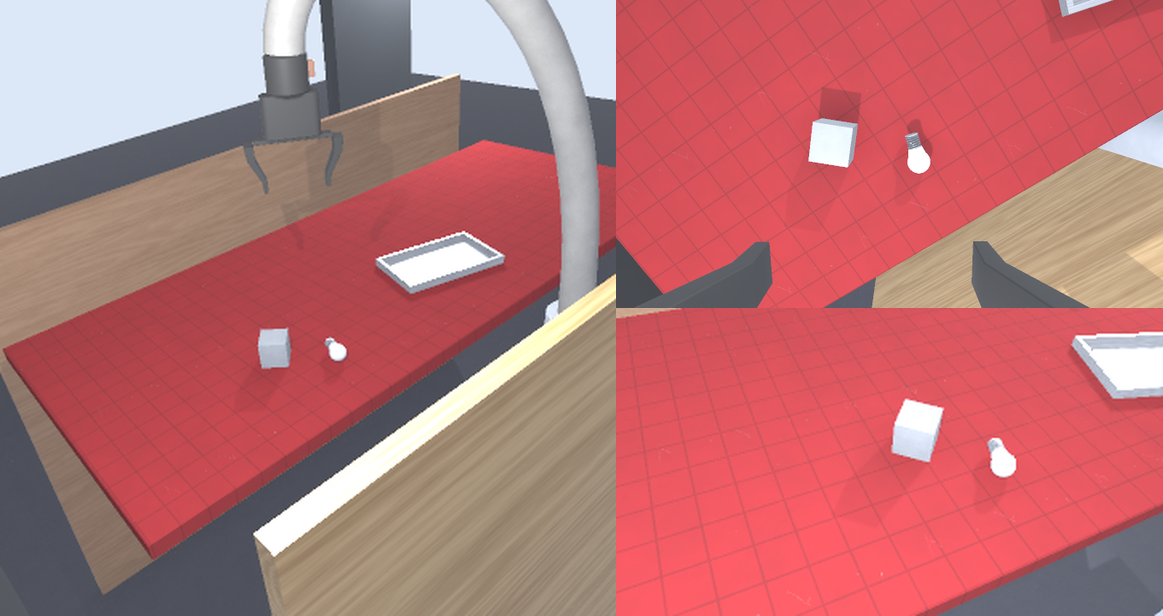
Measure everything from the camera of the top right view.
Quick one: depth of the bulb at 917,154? 410 millimetres
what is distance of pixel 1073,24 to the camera 399 millimetres
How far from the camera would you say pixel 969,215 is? 447 millimetres
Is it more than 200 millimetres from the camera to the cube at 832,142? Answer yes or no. yes
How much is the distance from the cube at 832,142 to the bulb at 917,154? 100 millimetres
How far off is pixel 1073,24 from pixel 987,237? 769 millimetres
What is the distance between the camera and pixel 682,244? 470 millimetres
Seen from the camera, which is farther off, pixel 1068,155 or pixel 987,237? pixel 987,237
